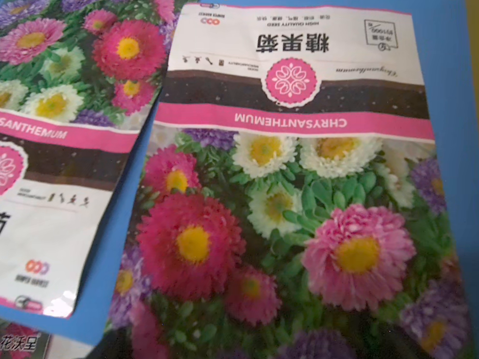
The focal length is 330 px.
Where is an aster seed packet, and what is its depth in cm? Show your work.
Location: (289, 245)
Edges: (131, 219), (448, 219)
Size in pixels = 448 - 131 = 317 px
Actual size ~ 11.6 cm
Depth = focal length * actual size / size in pixels = 330 * 11.6 / 317 = 12.1 cm
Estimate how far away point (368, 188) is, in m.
0.124
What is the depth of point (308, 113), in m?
0.141
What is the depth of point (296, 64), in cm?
15.4
